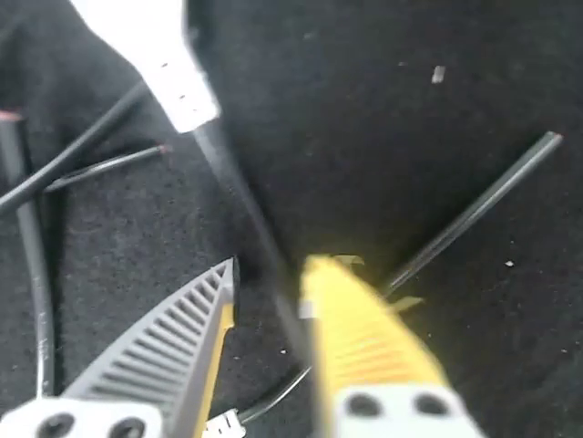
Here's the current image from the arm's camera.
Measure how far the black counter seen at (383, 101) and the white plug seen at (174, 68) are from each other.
Estimated: 5.6 cm.

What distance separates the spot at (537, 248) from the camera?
Maybe 12.7 cm.

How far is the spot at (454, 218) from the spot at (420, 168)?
I get 1.9 cm.

